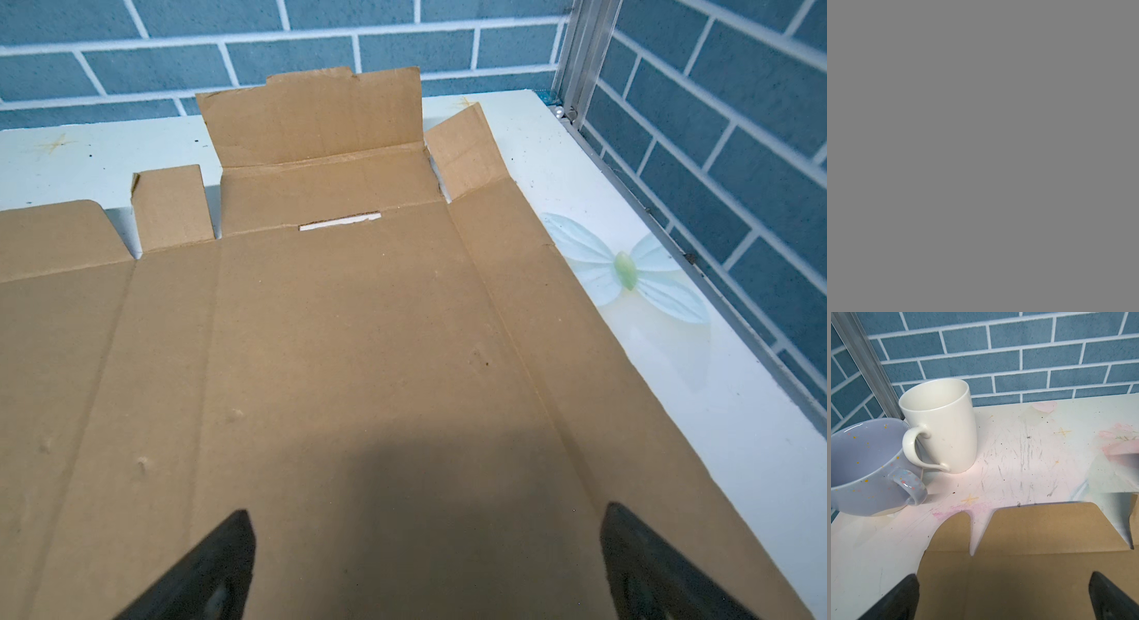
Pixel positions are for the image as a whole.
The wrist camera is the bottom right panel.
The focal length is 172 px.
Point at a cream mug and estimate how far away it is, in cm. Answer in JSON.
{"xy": [943, 424], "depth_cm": 19.1}
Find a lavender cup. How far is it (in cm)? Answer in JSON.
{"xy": [850, 464], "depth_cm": 23.0}
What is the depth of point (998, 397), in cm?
42.3
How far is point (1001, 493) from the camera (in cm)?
23.2
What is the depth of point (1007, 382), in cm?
39.8
